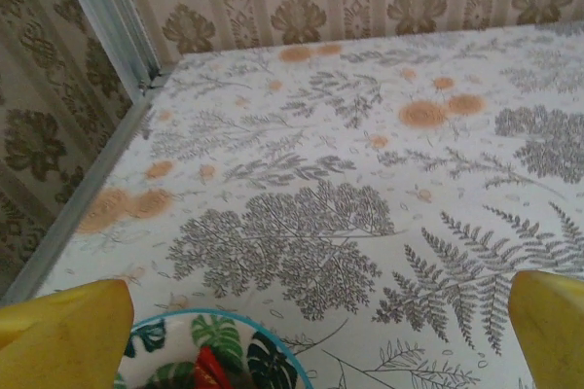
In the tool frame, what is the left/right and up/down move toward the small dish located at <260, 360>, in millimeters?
Left 24 millimeters, down 78 millimeters.
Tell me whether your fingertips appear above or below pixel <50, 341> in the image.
Above.
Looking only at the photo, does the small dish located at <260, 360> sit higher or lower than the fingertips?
Lower.
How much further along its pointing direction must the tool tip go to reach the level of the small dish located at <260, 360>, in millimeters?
38 millimeters.
